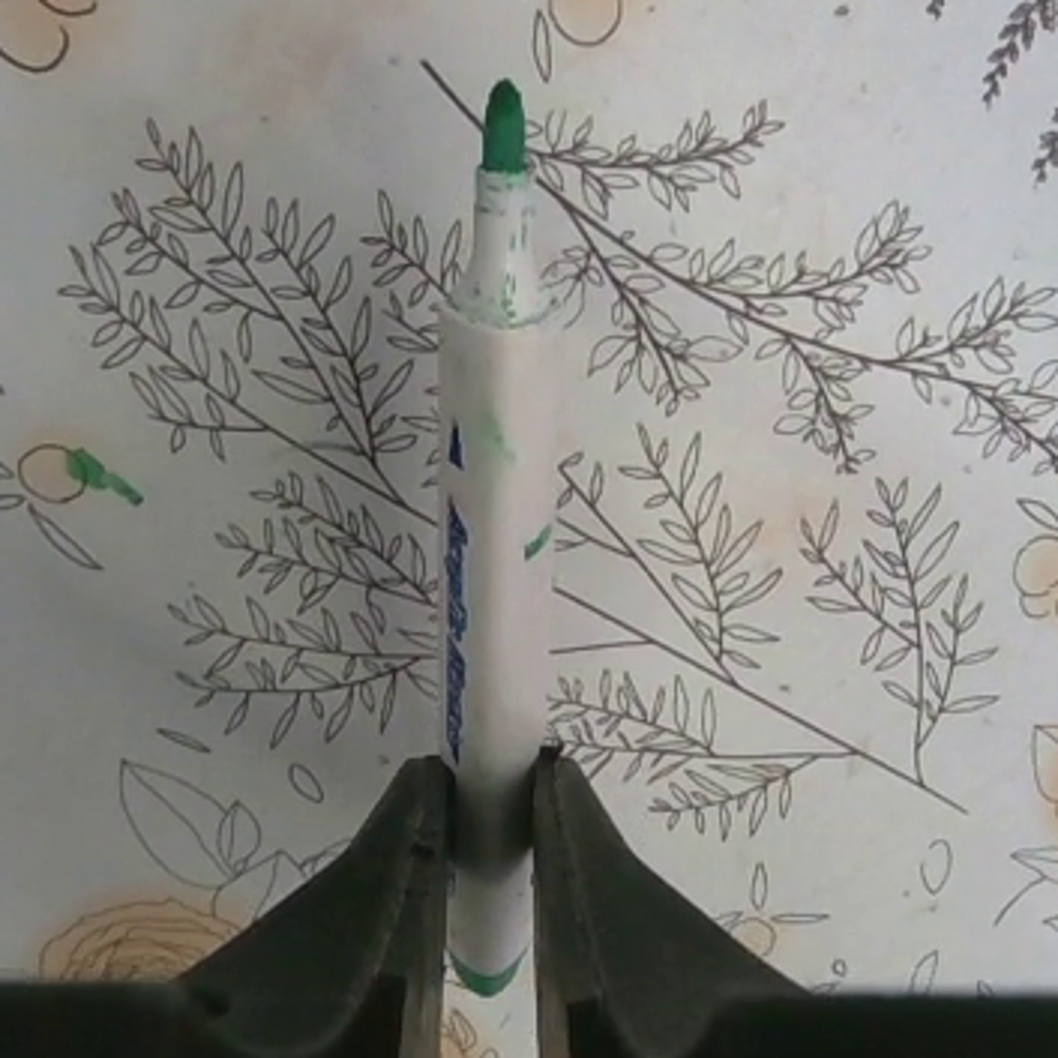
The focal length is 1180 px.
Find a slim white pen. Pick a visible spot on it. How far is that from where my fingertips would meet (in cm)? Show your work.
Where the fingertips would meet: at (493, 785), depth ≈ 14.9 cm
Slim white pen: at (493, 328), depth ≈ 11.2 cm
Forward = object depth - fingertip depth = 11.2 - 14.9 = -3.7 cm
Right of the fingertips ≈ 0.0 cm
Down from the fingertips ≈ -4.8 cm
Distance = √(forward² + right² + down²) = √((-3.7)² + 0.0² + (-4.8)²) = 6.1 cm
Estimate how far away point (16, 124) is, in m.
0.134
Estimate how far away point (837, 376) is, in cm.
15.8
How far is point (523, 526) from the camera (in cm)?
12.2
